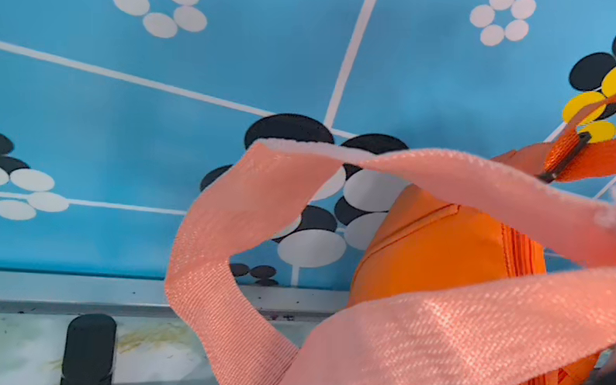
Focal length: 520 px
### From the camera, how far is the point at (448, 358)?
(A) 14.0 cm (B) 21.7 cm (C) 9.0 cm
(A)

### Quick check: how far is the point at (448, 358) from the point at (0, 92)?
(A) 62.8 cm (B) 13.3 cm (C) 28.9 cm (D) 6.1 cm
(C)

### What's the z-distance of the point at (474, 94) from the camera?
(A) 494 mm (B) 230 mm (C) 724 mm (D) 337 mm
(D)

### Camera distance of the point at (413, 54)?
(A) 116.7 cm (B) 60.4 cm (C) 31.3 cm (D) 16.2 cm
(C)

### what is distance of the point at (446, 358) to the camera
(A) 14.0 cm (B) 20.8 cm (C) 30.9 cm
(A)

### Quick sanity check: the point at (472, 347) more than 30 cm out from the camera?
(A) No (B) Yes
(A)

